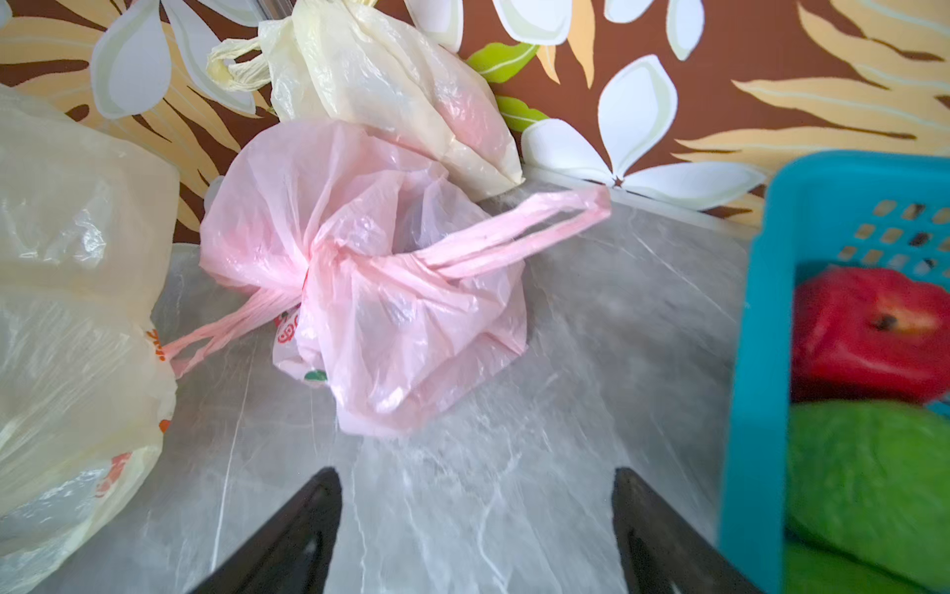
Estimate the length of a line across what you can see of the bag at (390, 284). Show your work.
Real size ≈ 24.9 cm
Edge pixels: (201, 229), (526, 324)
Size in pixels = √((526 − 201)² + (324 − 229)²) = 339 px
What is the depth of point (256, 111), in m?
0.49
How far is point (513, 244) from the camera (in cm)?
21.5
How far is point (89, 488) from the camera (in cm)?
18.3
